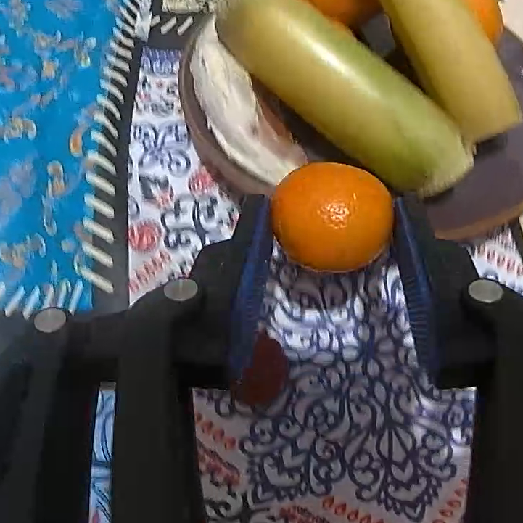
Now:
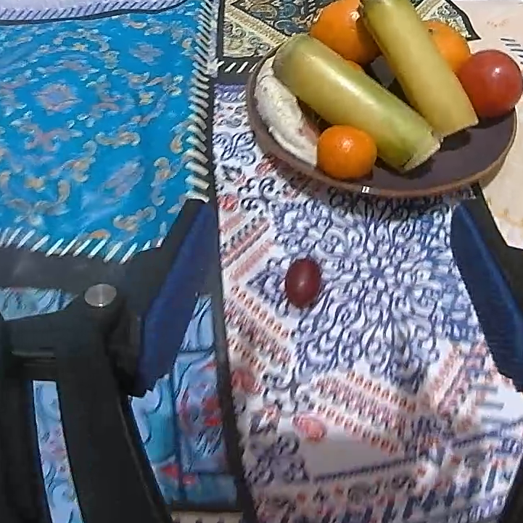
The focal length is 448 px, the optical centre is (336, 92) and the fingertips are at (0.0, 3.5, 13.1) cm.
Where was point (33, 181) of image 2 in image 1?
out of view
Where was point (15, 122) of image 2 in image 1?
out of view
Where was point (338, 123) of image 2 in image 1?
[312, 116]
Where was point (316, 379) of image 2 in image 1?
[278, 507]
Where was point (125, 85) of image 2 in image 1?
[29, 50]
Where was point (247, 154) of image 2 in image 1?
[178, 158]
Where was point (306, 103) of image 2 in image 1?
[264, 82]
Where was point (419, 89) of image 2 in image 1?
[440, 65]
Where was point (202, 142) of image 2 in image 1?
[111, 140]
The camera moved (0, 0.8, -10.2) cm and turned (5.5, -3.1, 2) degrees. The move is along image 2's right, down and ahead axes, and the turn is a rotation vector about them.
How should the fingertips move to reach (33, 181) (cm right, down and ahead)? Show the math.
Match in image 1: out of view, so can't triangulate
Estimated depth ≈ 24.2 cm
Right of the camera ≈ -20.1 cm
Down from the camera ≈ 5.9 cm
From the fingertips = (right, down, depth) − fingertips = (-20.1, 5.9, 24.2) − (0.0, 3.5, 13.1) = (-20.1, 2.4, 11.1) cm
Would the fingertips close on that exact spot? no
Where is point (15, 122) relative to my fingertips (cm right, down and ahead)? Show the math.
Match in image 1: out of view, so can't triangulate
Estimated depth ≈ 25.9 cm
Right of the camera ≈ -22.9 cm
Down from the camera ≈ 2.1 cm
From the fingertips = (right, down, depth) − fingertips = (-22.9, 2.1, 25.9) − (0.0, 3.5, 13.1) = (-22.9, -1.4, 12.8) cm
Would the fingertips close on that exact spot? no
